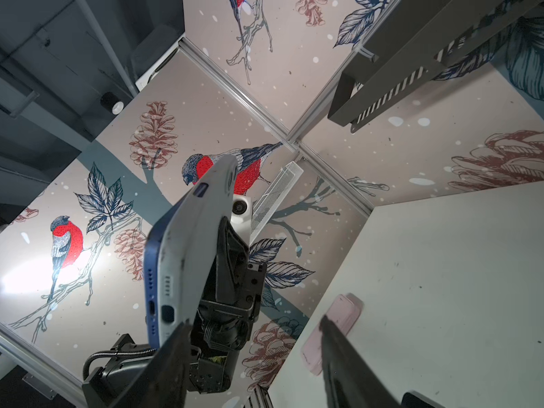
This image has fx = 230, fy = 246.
Prompt: What distance is the spot at (x=215, y=329) from the camera at?
Response: About 26.8 cm.

Prompt: I'm trying to figure out if the spot at (x=64, y=364) or the spot at (x=483, y=332) is closer to the camera. Which?
Response: The spot at (x=483, y=332).

Prompt: Estimate the distance from the camera to the spot at (x=499, y=219).
Response: About 49.3 cm.

Prompt: I'd like the distance from the camera to the spot at (x=2, y=387).
Response: About 64.1 cm.

Prompt: I want to know how far the spot at (x=165, y=166) is from the camera.
Response: About 79.5 cm.

Prompt: The spot at (x=463, y=387) is how far from the camera?
Response: About 37.2 cm.

